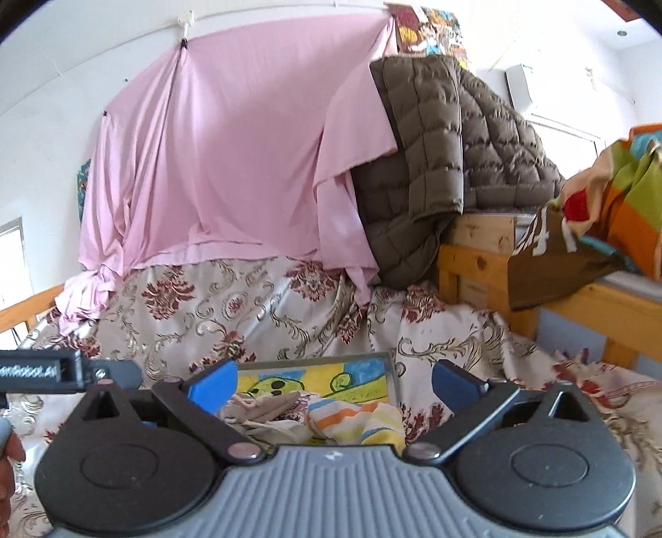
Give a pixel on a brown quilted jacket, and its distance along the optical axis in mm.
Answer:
(435, 166), 556 mm

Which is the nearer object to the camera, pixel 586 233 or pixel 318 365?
pixel 586 233

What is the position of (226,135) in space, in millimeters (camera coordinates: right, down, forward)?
(-381, -538, 939)

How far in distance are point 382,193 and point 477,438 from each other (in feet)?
2.408

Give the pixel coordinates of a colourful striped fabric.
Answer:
(621, 195)

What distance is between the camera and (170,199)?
0.939 m

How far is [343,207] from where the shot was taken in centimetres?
74.7

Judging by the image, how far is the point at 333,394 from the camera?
1.462 ft

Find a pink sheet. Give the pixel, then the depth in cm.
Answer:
(232, 157), 95.1 cm

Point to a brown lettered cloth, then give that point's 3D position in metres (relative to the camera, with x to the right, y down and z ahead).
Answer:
(546, 265), at (0.274, -0.029, 0.328)

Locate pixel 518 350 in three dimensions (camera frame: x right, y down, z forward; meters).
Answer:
(0.241, 0.082, 0.345)

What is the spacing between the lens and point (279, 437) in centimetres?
31.5

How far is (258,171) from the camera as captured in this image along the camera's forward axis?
38.23 inches

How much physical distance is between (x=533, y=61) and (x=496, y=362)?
176.7cm

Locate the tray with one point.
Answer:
(388, 373)

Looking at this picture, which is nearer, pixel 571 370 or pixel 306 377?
pixel 571 370

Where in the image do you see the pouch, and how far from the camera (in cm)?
(265, 404), 34.4 cm

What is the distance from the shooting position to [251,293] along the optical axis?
65.8cm

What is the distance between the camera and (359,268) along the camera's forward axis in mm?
729

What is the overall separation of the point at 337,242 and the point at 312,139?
1.511ft

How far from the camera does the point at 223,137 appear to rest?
937 millimetres

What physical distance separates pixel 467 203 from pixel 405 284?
23.9cm

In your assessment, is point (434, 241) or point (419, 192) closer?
point (419, 192)
